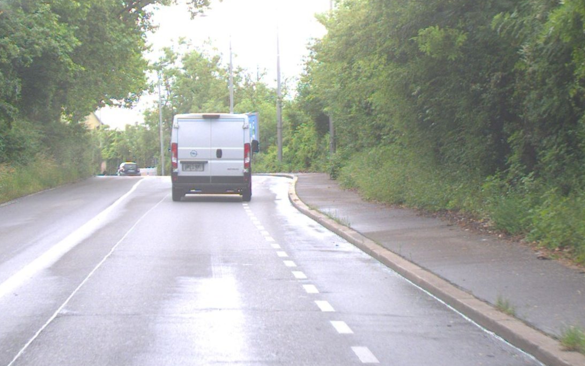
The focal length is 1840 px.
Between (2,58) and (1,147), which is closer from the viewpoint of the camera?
(2,58)

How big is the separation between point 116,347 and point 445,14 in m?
14.9

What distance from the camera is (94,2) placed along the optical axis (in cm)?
6637

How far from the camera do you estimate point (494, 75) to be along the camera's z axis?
31.0m

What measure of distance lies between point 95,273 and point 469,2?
9.77 meters

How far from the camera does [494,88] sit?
29.2 meters

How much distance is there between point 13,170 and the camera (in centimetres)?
5382

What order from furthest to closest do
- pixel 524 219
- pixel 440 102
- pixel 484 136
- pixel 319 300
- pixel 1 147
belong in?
pixel 1 147
pixel 440 102
pixel 484 136
pixel 524 219
pixel 319 300

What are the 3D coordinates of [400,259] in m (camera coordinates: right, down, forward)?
(1.33, 0.94, 22.75)

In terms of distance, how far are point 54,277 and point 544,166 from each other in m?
10.2

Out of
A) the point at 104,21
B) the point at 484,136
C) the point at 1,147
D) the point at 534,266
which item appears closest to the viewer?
the point at 534,266

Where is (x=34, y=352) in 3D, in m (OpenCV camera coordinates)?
(-1.80, 1.18, 12.78)

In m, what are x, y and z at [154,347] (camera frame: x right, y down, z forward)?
(-1.01, 1.19, 13.37)

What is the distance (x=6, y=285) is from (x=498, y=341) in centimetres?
714

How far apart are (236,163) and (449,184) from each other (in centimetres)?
1187

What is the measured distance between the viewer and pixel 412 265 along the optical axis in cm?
2161

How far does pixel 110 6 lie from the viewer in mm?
77431

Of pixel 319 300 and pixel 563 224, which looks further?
pixel 563 224

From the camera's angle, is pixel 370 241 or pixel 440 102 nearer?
pixel 370 241

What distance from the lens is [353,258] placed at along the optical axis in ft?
78.6

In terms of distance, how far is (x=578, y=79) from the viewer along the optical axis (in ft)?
84.3

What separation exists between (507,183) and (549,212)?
13.5 feet

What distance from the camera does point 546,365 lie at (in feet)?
41.6
